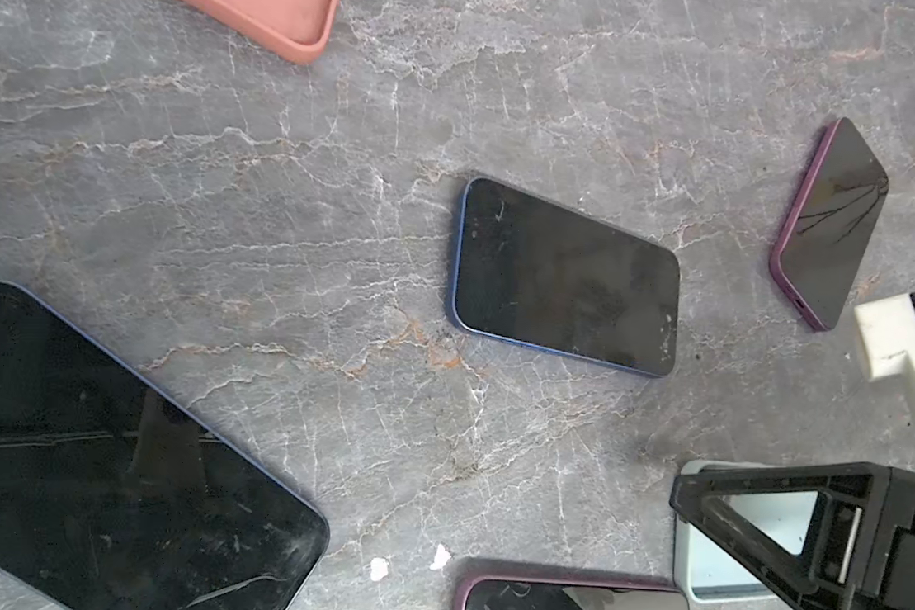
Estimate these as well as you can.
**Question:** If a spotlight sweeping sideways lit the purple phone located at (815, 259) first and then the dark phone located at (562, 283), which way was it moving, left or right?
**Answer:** left

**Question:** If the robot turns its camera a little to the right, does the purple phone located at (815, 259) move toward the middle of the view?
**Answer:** yes

